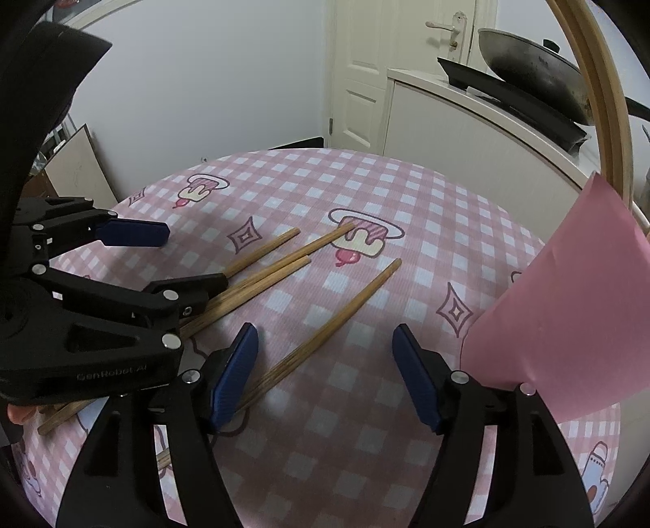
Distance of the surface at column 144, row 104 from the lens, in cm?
82.4

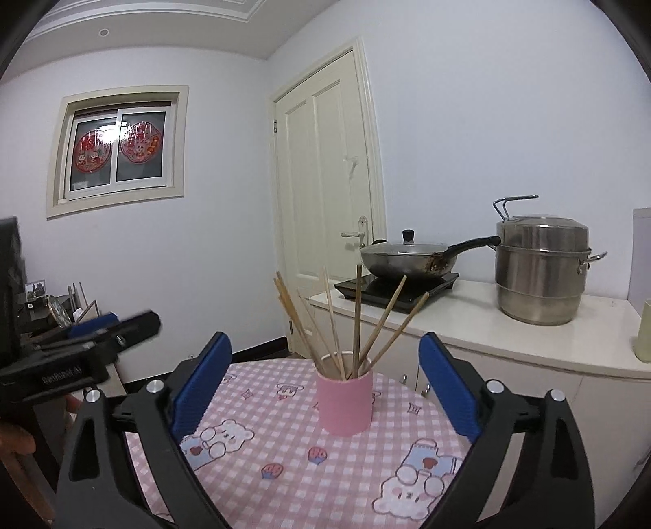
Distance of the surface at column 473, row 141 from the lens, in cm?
72.5

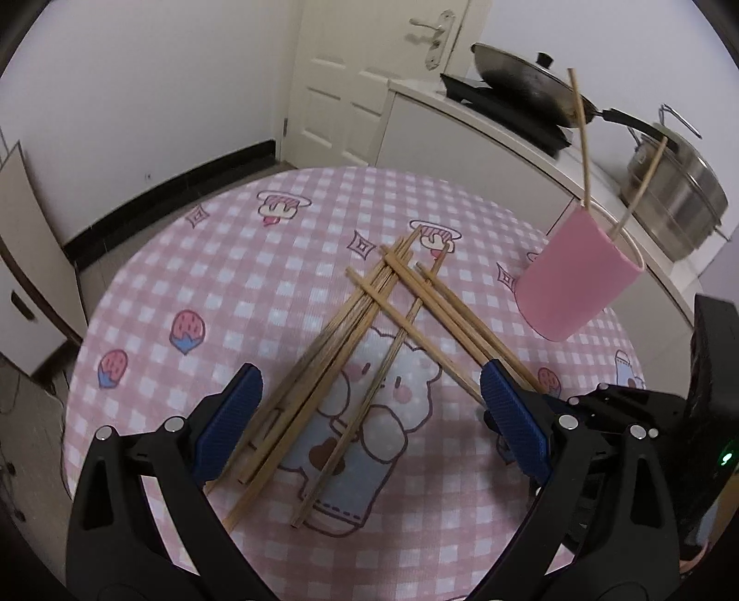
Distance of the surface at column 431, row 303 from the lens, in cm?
20.7

